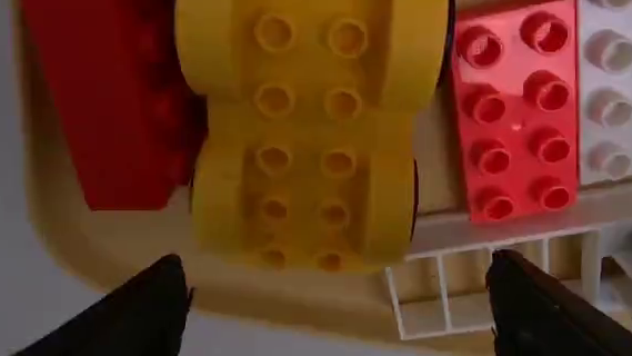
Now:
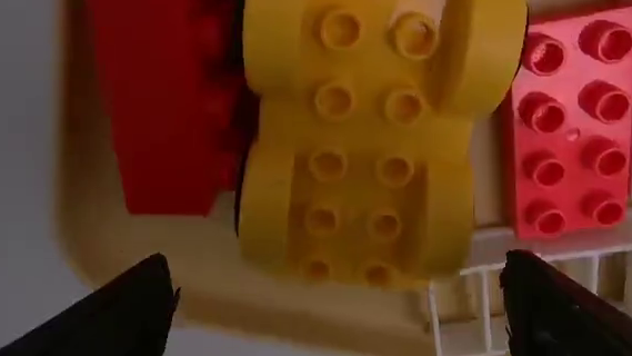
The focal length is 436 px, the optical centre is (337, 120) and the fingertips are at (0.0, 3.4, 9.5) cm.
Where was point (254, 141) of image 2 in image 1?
[205, 139]
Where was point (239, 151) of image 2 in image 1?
[192, 148]
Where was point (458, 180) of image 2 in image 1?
[398, 172]
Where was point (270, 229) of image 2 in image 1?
[224, 222]
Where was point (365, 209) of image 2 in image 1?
[313, 200]
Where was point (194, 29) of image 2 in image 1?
[133, 36]
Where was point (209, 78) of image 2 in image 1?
[151, 83]
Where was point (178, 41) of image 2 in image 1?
[117, 50]
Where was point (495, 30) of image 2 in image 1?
[417, 30]
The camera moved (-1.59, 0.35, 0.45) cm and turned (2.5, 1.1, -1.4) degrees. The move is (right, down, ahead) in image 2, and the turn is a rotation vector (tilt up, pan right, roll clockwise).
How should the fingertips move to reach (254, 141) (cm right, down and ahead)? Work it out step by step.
In image 1: (205, 139)
Lens distortion: small
With the camera's turn undone = (205, 139) rotated by (-2.5, -1.1, 1.4) degrees = (195, 155)
Shift in x = 195 - 254 = -59 px
Pixels from centre = 195 - 337 = -142 px
Depth = (focal length * move right - pixels from centre * move ahead) / shift = (436 * (-1.59) - (-142) * 0.45) / (-59) = (-693.24 - (-63.9)) / (-59) = -629.34 / (-59) = 10.7 cm
Right of the camera = (x - centre x) * depth / focal length = (254 - 337) * 10.7 / 436 = -2.0 cm
Down from the camera = (y - centre y) * depth / focal length = (141 - 120) * 10.7 / 436 = 0.5 cm
Offset = (right, down, depth) - fingertips = (-2.0, 0.5, 10.7) - (0.0, 3.4, 9.5) = (-2.0, -2.9, 1.2) cm
Is that point where the fingertips would close? no
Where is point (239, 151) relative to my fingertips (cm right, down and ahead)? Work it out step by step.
In image 1: (192, 148)
Lens distortion: small
With the camera's turn undone = (192, 148) rotated by (-2.5, -1.1, 1.4) degrees = (181, 164)
Shift in x = 181 - 239 = -58 px
Pixels from centre = 181 - 337 = -156 px
Depth = (focal length * move right - pixels from centre * move ahead) / shift = (436 * (-1.59) - (-156) * 0.45) / (-58) = (-693.24 - (-70.2)) / (-58) = -623.04 / (-58) = 10.7 cm
Right of the camera = (x - centre x) * depth / focal length = (239 - 337) * 10.7 / 436 = -2.4 cm
Down from the camera = (y - centre y) * depth / focal length = (151 - 120) * 10.7 / 436 = 0.8 cm
Offset = (right, down, depth) - fingertips = (-2.4, 0.8, 10.7) - (0.0, 3.4, 9.5) = (-2.4, -2.6, 1.2) cm
Is that point where the fingertips would close? no
